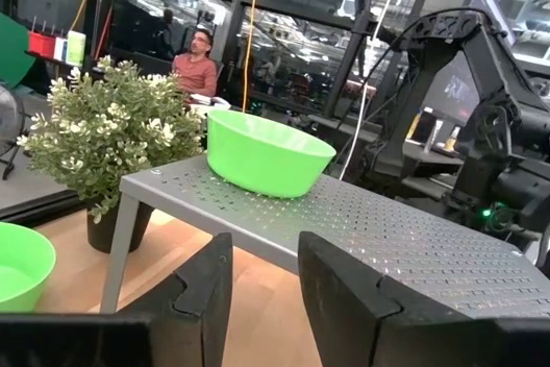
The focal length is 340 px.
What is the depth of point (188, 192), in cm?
24.1
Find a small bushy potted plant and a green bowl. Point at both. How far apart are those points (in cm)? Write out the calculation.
Small bushy potted plant: pixel (120, 129), depth ≈ 31.4 cm
Green bowl: pixel (269, 157), depth ≈ 26.4 cm
Offset in the image plane ≈ 13.6 cm
Depth offset = 31.4 - 26.4 = 5.0 cm
Total distance = sqrt(offset in the image plane^2 + depth offset^2) = sqrt(13.6^2 + 5.0^2) = 14.5 cm
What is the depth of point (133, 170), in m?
0.322
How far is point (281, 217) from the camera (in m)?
0.245
